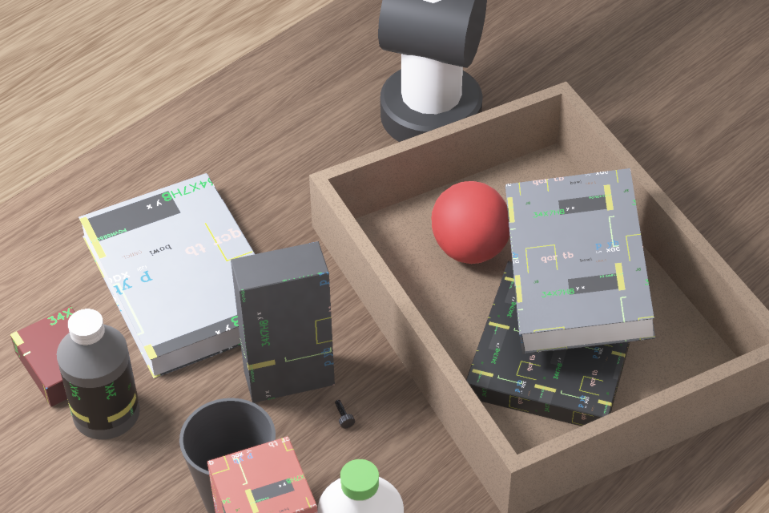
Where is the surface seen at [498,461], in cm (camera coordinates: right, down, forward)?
(9.8, 17.6, 134.9)

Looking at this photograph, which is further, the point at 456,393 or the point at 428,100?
the point at 428,100

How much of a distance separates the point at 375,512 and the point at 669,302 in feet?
1.484

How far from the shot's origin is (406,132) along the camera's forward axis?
168.3 centimetres

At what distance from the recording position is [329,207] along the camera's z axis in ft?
5.060

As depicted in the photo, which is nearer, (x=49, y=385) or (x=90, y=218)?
(x=49, y=385)

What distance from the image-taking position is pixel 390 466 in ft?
4.676

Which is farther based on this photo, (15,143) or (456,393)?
(15,143)

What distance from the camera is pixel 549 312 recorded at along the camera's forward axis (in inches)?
56.49

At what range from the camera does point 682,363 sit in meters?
1.497

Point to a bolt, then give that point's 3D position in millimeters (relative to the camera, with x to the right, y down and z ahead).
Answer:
(344,418), at (-36, 148, 1444)

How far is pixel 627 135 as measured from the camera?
171.1cm

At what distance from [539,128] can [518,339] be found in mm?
281

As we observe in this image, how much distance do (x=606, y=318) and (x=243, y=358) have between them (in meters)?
0.340

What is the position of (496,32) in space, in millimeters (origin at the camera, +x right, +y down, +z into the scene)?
(130, -260, 1827)

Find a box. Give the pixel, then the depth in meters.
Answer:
[284,321], 1.398 meters

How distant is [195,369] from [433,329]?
23.3cm

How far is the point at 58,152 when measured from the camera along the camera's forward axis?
2.753 m

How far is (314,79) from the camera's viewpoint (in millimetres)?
1775
